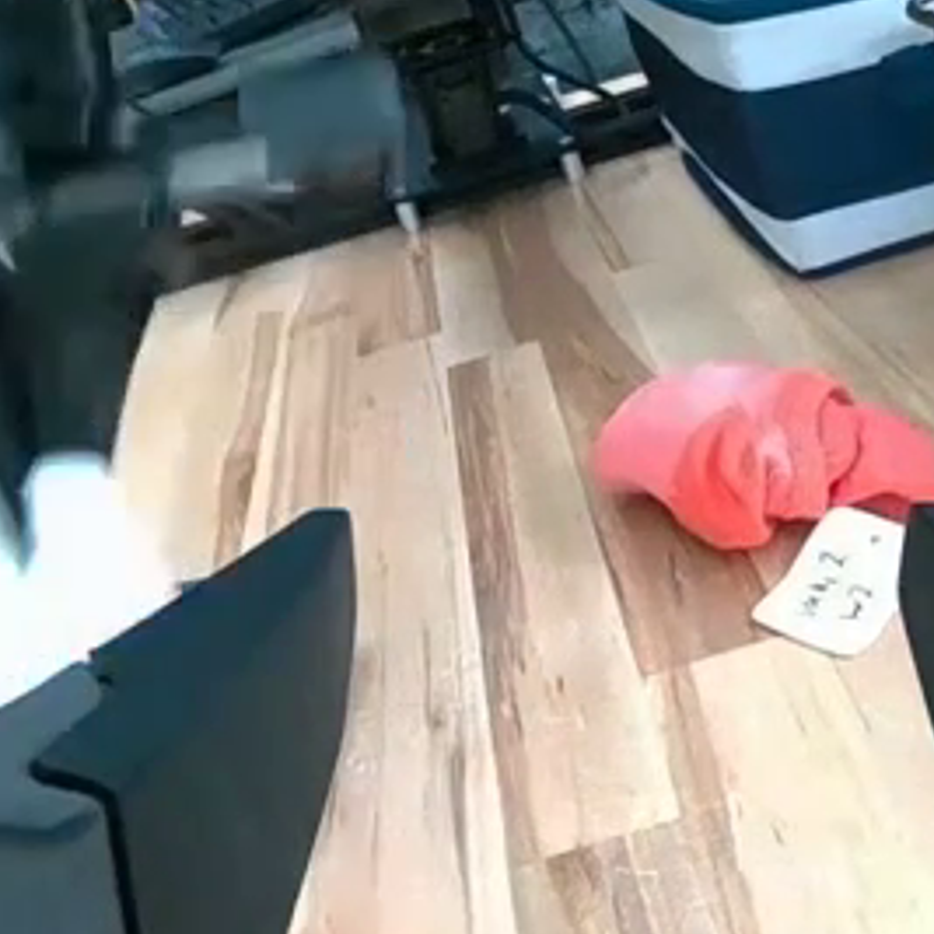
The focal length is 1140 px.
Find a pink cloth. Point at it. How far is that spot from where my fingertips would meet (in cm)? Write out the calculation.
Where the fingertips would meet: at (647, 550), depth ≈ 10.9 cm
Pink cloth: at (774, 456), depth ≈ 34.1 cm
Forward = object depth - fingertip depth = 34.1 - 10.9 = 23.2 cm
Right of the fingertips ≈ 6.1 cm
Down from the fingertips ≈ 1.1 cm
Straight-line distance = √(forward² + right² + down²) = √(23.2² + 6.1² + 1.1²) = 24.0 cm
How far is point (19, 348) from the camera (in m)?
0.247
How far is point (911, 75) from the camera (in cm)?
45.1
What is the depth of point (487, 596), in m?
0.373
